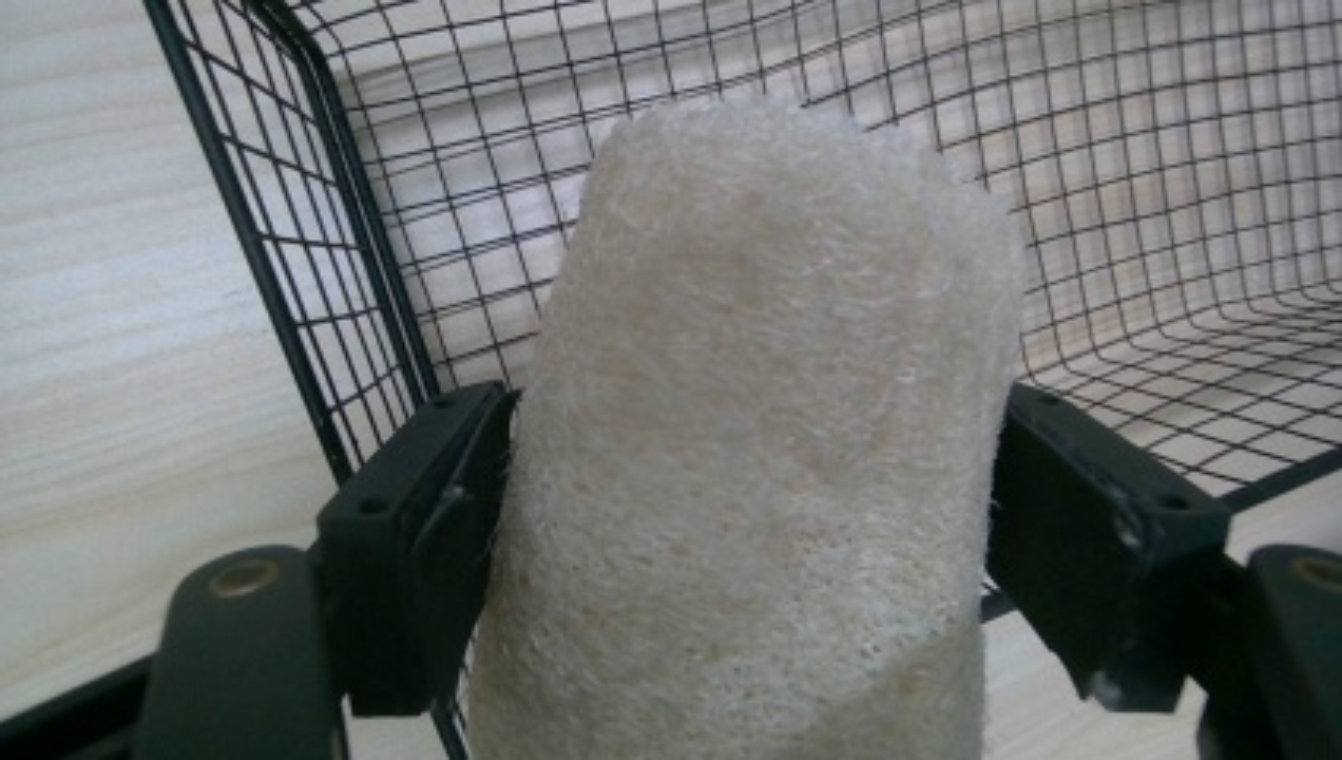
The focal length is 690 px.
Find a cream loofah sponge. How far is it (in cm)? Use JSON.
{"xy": [761, 444], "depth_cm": 7.4}
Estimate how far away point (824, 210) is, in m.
0.07
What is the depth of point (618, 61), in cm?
18.0
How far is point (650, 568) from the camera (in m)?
0.07
